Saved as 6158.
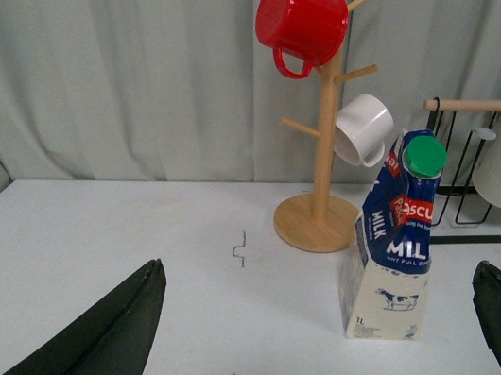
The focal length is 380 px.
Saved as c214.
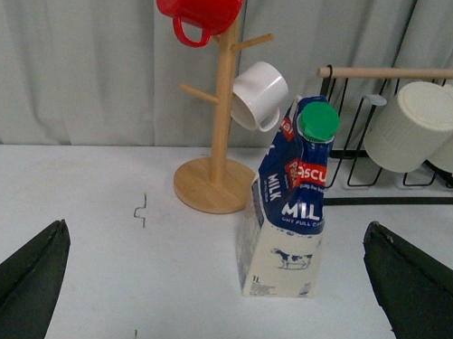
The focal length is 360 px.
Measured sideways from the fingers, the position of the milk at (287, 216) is 8.2 centimetres right.
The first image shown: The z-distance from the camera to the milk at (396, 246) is 29.3 centimetres.
